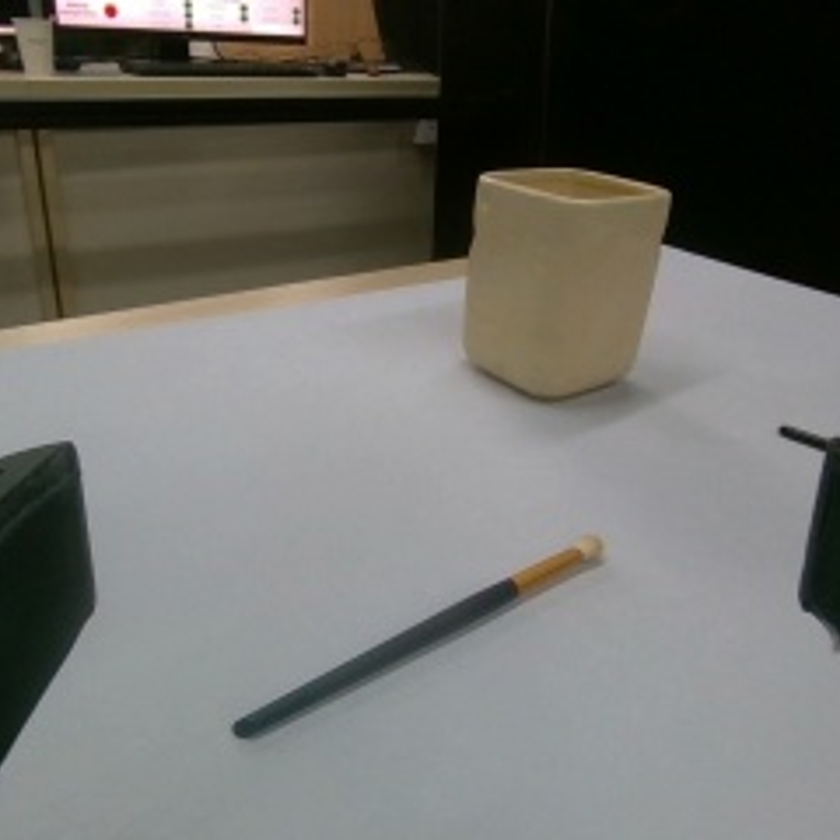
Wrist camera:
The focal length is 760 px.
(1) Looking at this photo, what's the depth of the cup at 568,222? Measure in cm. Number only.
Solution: 37.1
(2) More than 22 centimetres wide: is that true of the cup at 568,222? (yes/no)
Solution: no
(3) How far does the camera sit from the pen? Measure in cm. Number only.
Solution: 27.6
